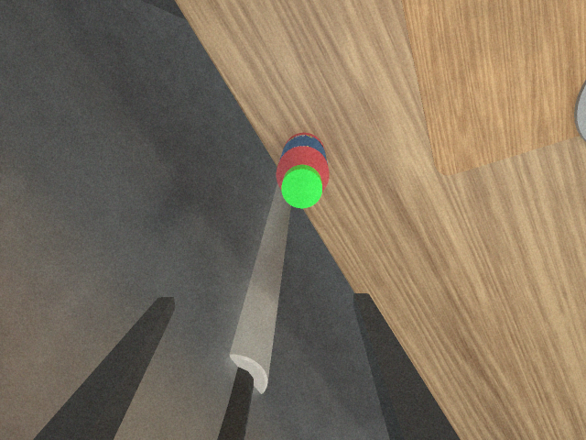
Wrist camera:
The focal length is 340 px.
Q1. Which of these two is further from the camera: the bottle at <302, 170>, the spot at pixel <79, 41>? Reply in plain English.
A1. The spot at pixel <79, 41>.

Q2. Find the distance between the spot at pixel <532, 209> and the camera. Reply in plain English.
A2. Approximately 37.2 centimetres.

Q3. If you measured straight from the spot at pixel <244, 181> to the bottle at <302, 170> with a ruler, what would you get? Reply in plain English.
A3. ~62.2 centimetres

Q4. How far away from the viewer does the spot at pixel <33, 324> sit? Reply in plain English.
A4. It's about 25.0 centimetres away.

